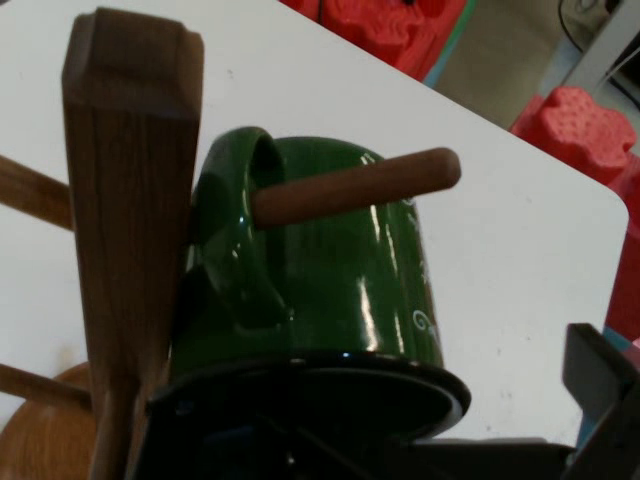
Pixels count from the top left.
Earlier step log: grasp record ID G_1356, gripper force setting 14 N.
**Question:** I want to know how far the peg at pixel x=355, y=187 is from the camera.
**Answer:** Approximately 4.9 inches.

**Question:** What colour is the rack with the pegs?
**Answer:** The rack is brown.

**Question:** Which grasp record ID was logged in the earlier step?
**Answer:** The logged grasp record ID was G_1356.

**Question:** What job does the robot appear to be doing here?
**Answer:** It seems to be hanging a mug on a wooden rack, or taking it off.

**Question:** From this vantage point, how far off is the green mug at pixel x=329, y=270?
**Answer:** Its depth is about 5.8 inches.

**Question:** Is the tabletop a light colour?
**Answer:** Yes, it is.

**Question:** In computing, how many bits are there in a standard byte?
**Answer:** Eight bits

